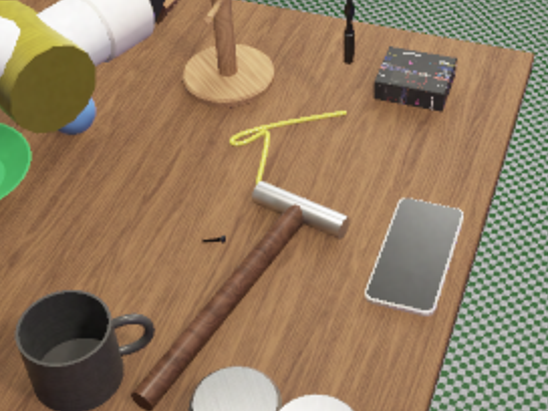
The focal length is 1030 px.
Pixel [450, 131] or pixel [79, 31], farther from camera? Pixel [450, 131].
distance from the hammer at [238, 285] to the box at [416, 79]? 37.6 centimetres.
I need the actual distance from pixel [351, 43] to pixel [399, 198], not the on-screen one. 18.9 centimetres.
Which of pixel [528, 295] and the hammer at [238, 285] is at the greater distance from the camera? Pixel [528, 295].
Camera distance of the box at [416, 79]? 125.8 centimetres.
Say the depth of pixel [351, 43]. 119.1 centimetres.
I'd like to know the distance between pixel [79, 31] and pixel [528, 295]. 141.7 centimetres.
